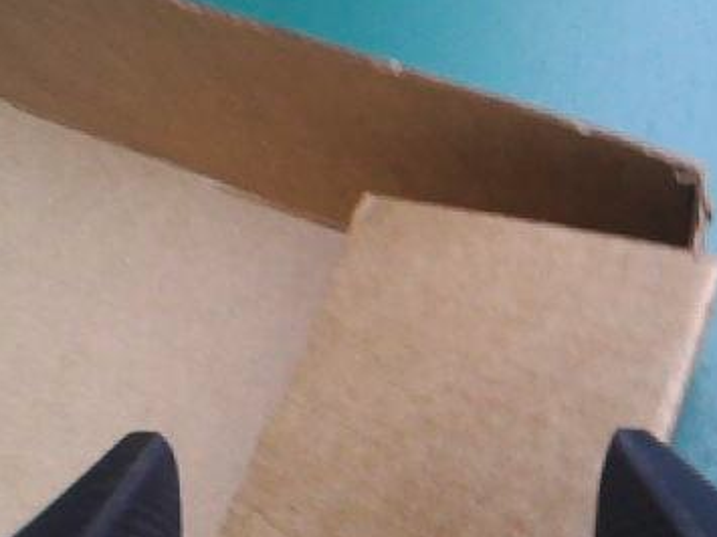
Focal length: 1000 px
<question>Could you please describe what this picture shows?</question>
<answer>A close-up view shows part of an open brown cardboard box with a folded-in flap on a blue-green surface, with two dark gripper tips at the bottom corners.</answer>
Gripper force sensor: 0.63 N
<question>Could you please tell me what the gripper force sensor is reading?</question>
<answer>The gripper force sensor reads 0.63 N.</answer>
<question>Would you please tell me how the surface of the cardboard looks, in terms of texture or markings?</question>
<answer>It looks mostly plain, with a faintly mottled, fibrous texture.</answer>
<question>Compute the depth of the box at pixel (71, 309) in camera coordinates. Measure in cm. No need to be exact.</question>
<answer>34cm</answer>
